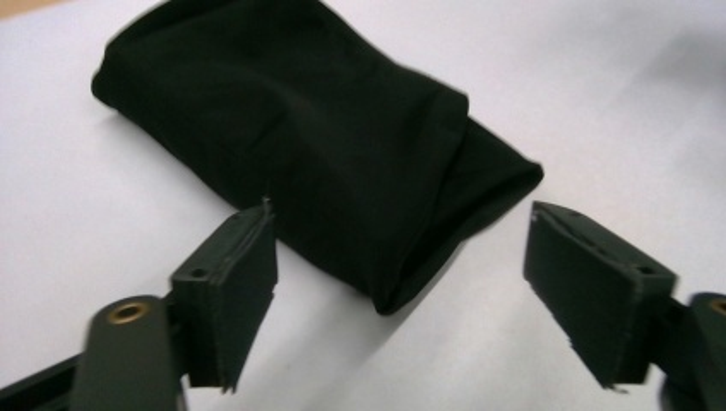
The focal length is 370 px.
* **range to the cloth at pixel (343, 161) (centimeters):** 15
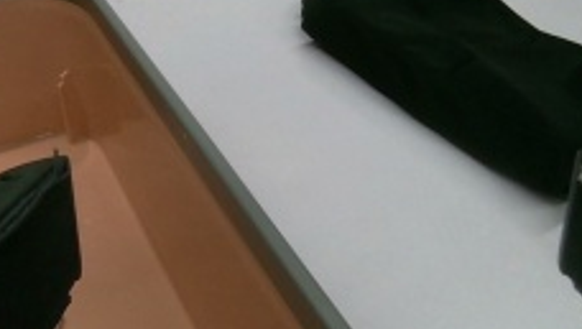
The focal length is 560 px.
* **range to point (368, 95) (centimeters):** 33
